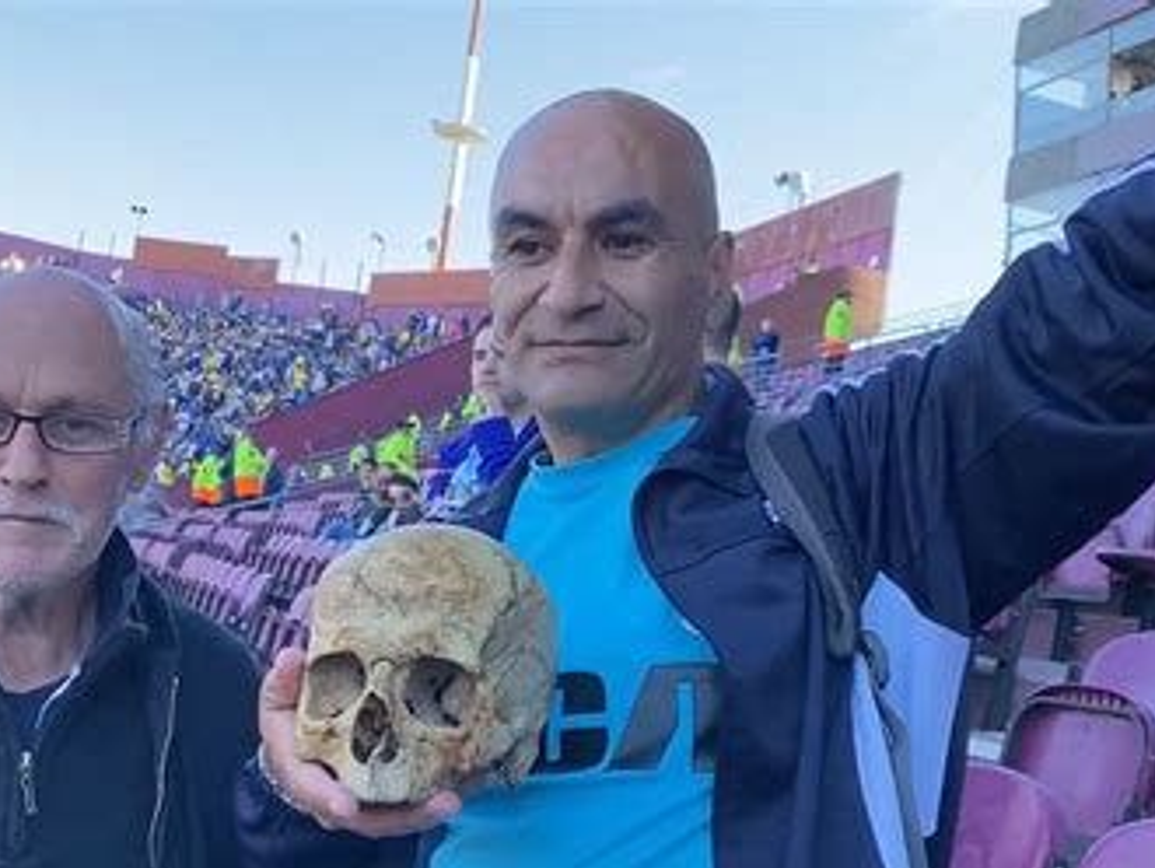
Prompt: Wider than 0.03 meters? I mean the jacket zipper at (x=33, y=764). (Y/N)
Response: N

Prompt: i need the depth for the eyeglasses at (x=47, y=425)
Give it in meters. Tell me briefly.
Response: The eyeglasses at (x=47, y=425) sits 1.37 meters from the camera.

